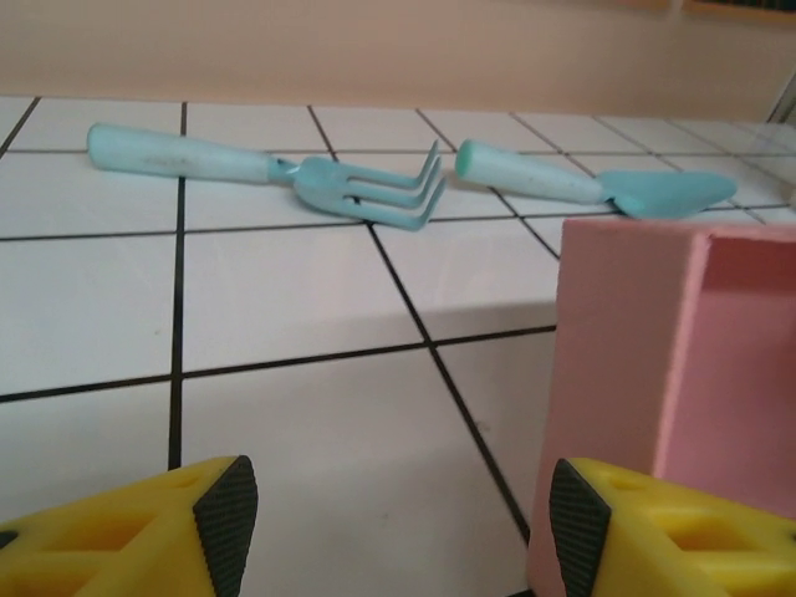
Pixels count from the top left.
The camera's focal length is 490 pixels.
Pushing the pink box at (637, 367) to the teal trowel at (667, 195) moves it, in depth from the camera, farther
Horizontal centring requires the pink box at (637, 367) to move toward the left.
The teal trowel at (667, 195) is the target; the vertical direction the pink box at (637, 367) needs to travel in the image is up.
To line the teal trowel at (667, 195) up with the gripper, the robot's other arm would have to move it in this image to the left.
